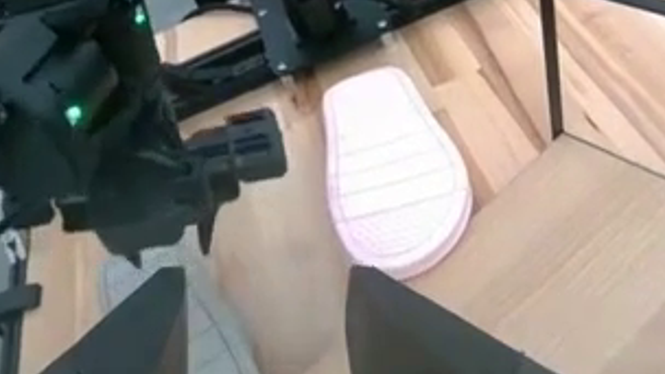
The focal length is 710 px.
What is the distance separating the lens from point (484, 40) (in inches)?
27.66

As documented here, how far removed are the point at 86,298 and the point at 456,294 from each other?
342mm

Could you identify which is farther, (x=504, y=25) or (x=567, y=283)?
(x=504, y=25)

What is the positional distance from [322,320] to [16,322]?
30.5 cm

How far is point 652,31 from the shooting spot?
0.65 meters

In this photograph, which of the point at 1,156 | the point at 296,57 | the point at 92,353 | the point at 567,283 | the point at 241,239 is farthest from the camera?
the point at 296,57

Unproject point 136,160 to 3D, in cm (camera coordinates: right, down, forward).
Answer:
(-11.3, -1.5, 39.6)

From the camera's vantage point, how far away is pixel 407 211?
50.9cm

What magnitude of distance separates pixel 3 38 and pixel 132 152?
102 millimetres

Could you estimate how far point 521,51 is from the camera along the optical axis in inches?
26.72

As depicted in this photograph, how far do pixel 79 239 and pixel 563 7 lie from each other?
0.51 meters

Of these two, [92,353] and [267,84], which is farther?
[267,84]

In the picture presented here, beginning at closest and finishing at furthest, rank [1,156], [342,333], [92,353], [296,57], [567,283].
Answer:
[92,353] < [1,156] < [567,283] < [342,333] < [296,57]

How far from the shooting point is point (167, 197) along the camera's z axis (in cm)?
39.3

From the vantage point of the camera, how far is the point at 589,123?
0.60m

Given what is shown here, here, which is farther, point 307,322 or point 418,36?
point 418,36

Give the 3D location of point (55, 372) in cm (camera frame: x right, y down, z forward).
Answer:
(-2.8, 1.9, 6.8)

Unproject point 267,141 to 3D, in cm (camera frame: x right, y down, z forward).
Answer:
(-4.2, -2.9, 45.2)

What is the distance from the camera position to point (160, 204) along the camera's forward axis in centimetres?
39.1

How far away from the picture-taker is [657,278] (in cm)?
45.5

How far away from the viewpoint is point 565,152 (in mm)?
534

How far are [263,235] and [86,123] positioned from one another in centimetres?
30.8

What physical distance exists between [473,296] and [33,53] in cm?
31.0
